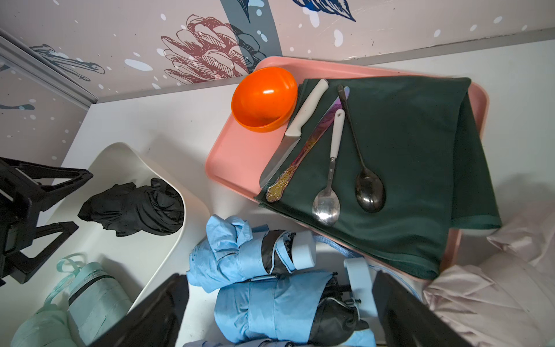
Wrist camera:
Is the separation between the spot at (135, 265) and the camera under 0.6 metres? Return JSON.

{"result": true}

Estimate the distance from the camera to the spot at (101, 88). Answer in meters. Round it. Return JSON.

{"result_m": 0.58}

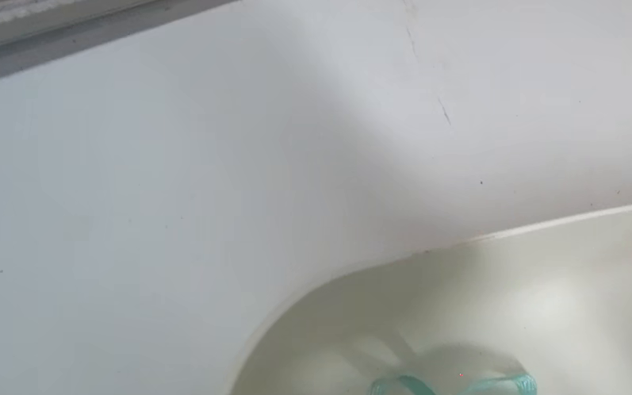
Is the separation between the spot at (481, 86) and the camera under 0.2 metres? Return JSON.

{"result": false}

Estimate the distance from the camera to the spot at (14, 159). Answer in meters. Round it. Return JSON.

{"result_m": 0.22}

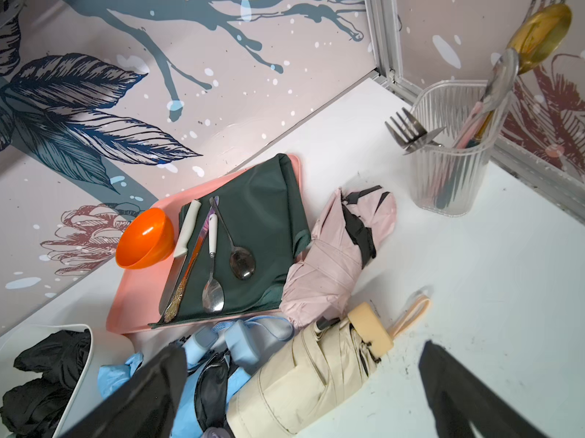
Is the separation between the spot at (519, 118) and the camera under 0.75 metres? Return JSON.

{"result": true}

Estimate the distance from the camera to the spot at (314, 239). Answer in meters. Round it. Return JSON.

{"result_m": 0.30}

